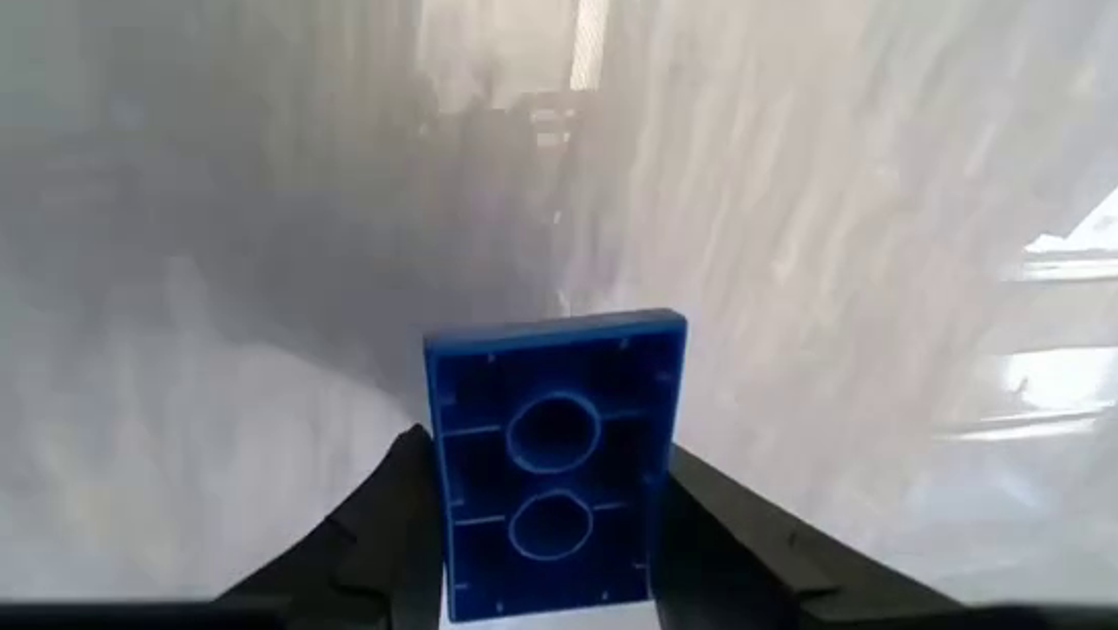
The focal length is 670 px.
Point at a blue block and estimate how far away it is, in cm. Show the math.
Location: (550, 392)
Opposite edges: (442, 476), (667, 454)
Size in the image = sqrt((667 - 442)**2 + (476 - 454)**2) = 226 px
Real size ~ 2.9 cm
Depth = focal length * real size / size in the image = 670 * 2.9 / 226 = 8.6 cm
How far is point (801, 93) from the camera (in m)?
0.11
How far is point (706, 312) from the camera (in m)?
0.12
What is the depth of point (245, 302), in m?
0.10
